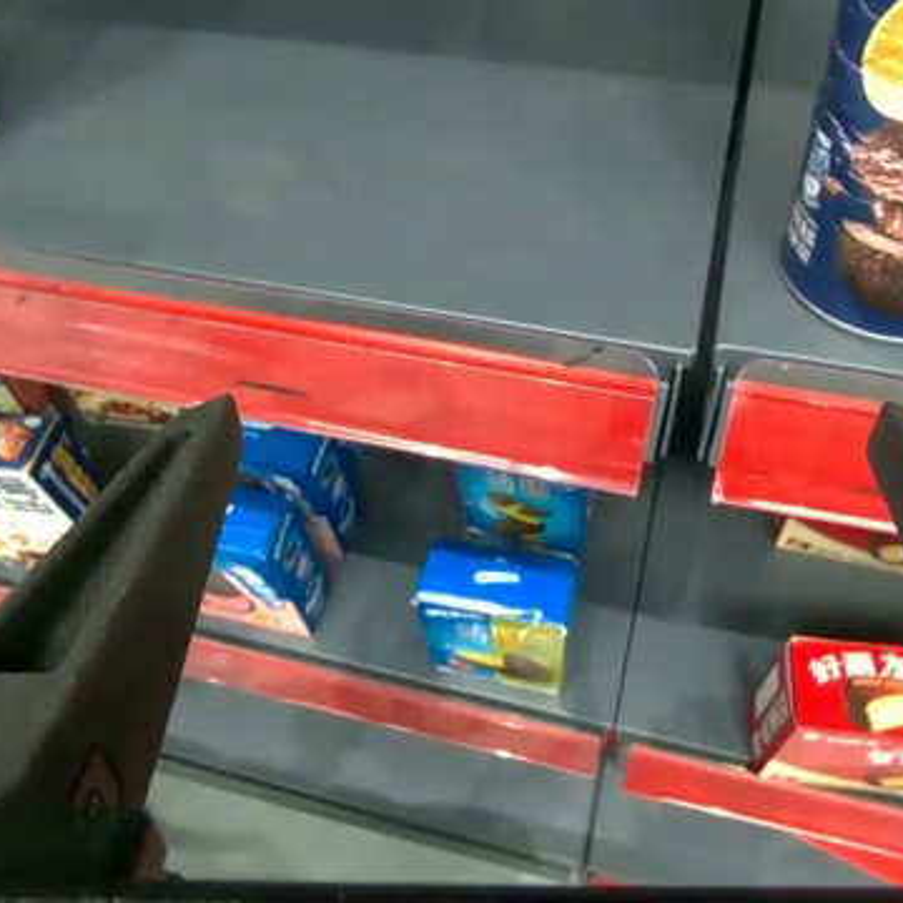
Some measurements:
<question>Pushing it away from the image centre, which direction does the red box at (861, 706) go: left or right?</question>
<answer>right</answer>
<question>Is the right half of the image free of the red box at (861, 706)?</question>
<answer>no</answer>
